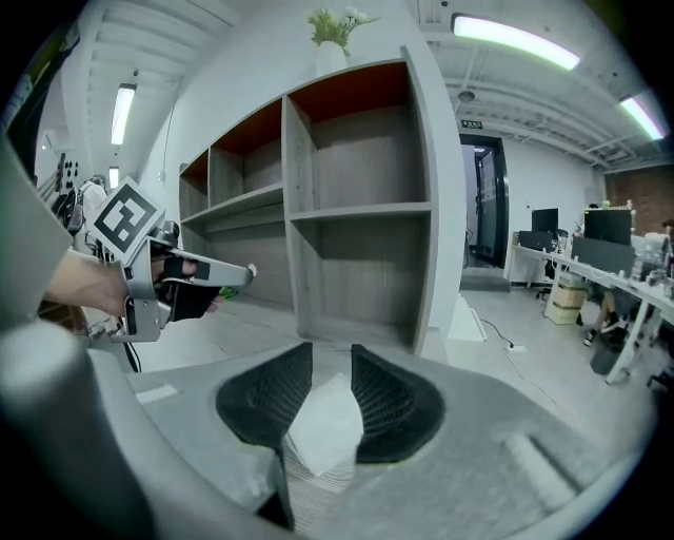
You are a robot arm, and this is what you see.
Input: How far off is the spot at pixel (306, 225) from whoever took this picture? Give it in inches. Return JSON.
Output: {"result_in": 13.7}
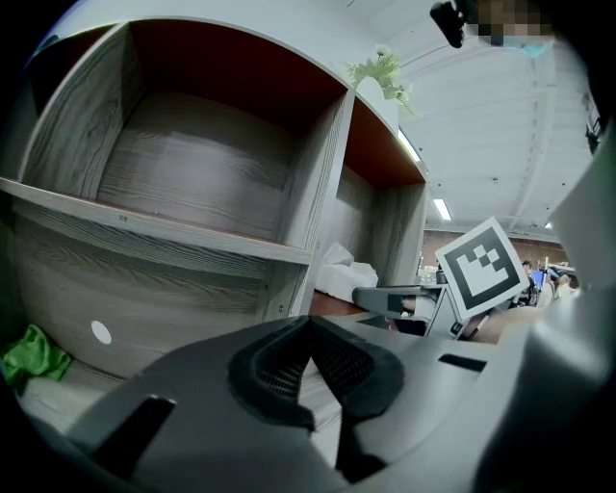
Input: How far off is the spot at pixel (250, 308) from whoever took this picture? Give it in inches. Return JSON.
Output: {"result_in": 9.1}
